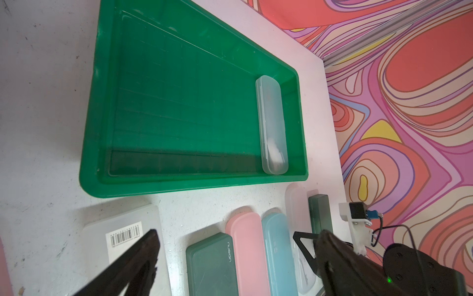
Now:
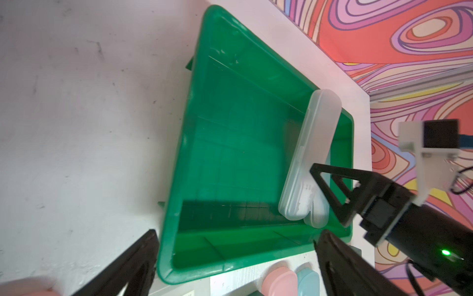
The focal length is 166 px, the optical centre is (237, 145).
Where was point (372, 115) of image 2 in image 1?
[328, 79]
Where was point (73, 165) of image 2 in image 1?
out of view
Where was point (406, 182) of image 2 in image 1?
[364, 132]
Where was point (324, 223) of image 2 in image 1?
[283, 171]
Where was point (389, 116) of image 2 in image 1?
[343, 76]
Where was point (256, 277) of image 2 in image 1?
[217, 220]
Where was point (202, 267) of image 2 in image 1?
[134, 186]
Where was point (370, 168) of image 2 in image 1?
[332, 125]
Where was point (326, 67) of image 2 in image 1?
[271, 32]
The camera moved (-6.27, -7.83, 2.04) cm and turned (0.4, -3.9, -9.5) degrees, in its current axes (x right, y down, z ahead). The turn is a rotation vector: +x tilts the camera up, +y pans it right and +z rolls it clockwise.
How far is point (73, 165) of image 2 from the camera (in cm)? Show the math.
Same point in image 1: out of view, so can't triangulate
Depth by eye ≈ 14.4 cm
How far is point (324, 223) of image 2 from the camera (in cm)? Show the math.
Same point in image 1: (283, 171)
Lens distortion: small, but non-square pixels can throw off triangulation
Depth by eye ≈ 34.7 cm
